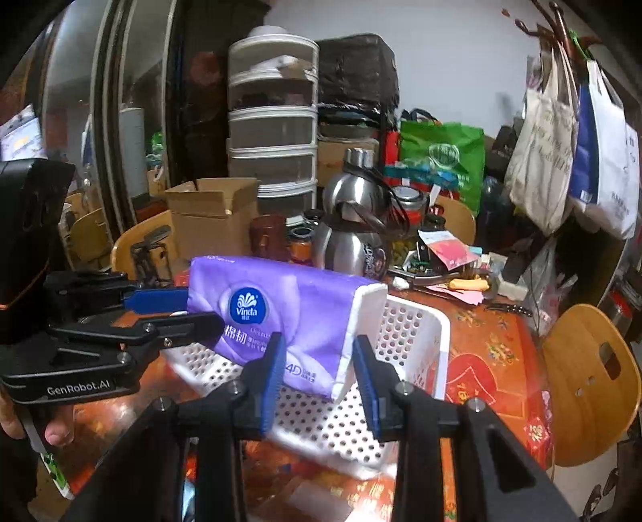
distance the surface at (364, 253) and the surface at (315, 301)
(Unit: m) Roughly is fine.
About 0.32 metres.
which one closer to camera, the surface at (347, 182) or the surface at (315, 301)?
The surface at (315, 301).
the surface at (282, 471) vs the surface at (416, 170), which is further away
The surface at (416, 170).
